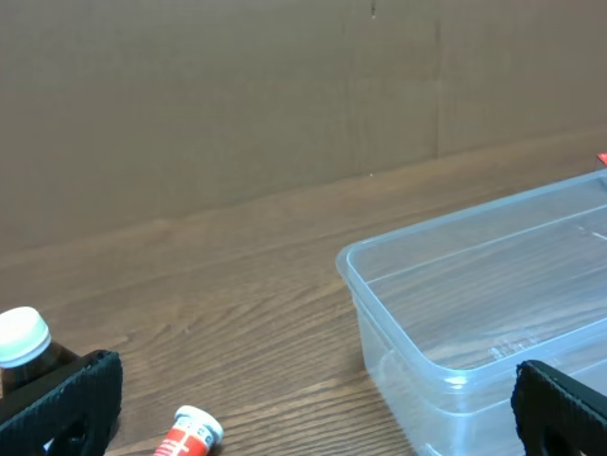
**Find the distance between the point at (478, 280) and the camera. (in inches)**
13.2 in

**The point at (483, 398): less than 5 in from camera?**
no

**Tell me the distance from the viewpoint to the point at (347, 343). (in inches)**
13.3 in

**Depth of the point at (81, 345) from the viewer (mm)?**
385 mm

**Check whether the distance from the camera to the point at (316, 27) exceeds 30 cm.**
yes

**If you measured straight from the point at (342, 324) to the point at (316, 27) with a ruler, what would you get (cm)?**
39.0 cm

